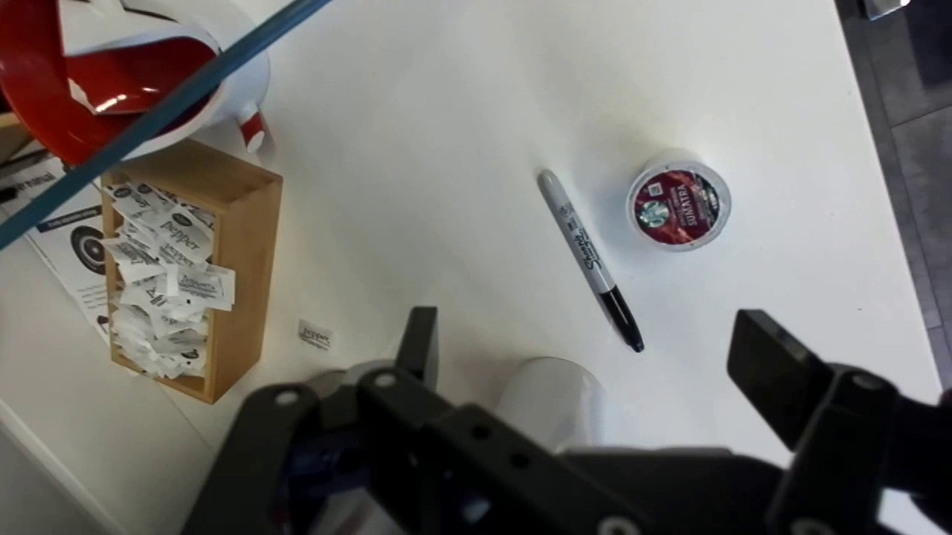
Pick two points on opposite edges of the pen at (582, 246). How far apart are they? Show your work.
True size ≈ 13.5 cm
Endpoints: (542, 172), (639, 352)
Size in the image = √((639 - 542)² + (352 - 172)²) = 204 px
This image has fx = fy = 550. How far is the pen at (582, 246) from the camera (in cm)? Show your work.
Depth = focal length × true size / size in the image = 550 × 13.5 / 204 = 36.4 cm
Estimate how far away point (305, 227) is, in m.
0.401
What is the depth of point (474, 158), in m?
0.340
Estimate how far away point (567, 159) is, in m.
0.324
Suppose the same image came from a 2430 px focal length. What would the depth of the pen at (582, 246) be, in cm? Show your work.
Depth = focal length × true size / size in the image = 2430 × 13.5 / 204 = 160.8 cm
